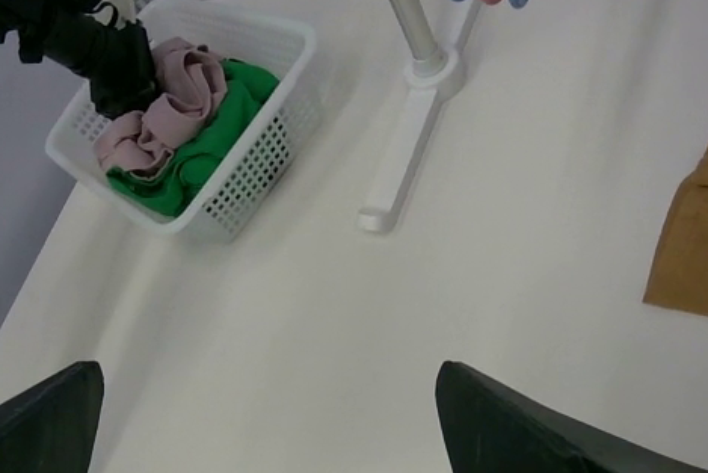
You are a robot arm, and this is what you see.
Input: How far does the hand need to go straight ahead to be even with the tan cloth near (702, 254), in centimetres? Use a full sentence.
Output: Projected onto the approach axis, the distance from the fingertips to the tan cloth near (702, 254) comes to 20.5 cm.
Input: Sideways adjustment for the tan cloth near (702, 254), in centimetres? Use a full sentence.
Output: Taken left-right from the claw, the tan cloth near (702, 254) is located 30.2 cm right.
